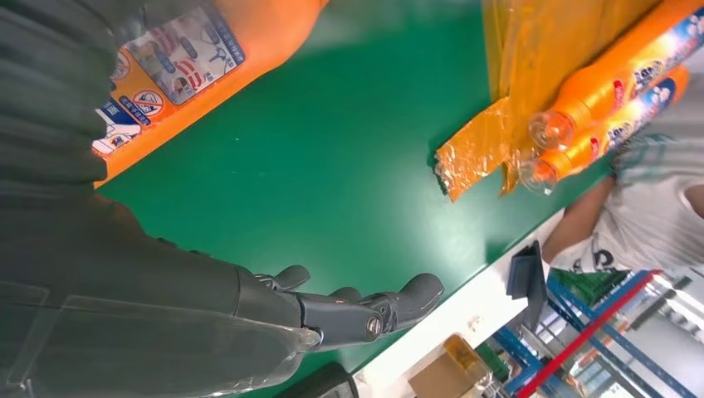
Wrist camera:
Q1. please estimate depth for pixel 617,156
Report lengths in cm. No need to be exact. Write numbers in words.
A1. Seventy-nine centimetres.

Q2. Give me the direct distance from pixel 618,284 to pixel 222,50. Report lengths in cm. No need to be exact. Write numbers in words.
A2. Two hundred eighty-six centimetres.

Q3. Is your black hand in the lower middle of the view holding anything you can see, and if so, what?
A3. Nothing that can be seen

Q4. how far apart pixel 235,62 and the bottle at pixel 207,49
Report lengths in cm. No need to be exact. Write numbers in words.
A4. Two centimetres.

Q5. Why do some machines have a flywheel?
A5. A flywheel stores rotational energy, which helps keep the machine's speed steady.

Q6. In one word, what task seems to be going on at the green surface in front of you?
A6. Packing

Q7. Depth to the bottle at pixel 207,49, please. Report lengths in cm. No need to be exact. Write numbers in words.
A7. Twenty centimetres.

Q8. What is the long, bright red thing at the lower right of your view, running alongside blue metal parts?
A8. A red bar or beam

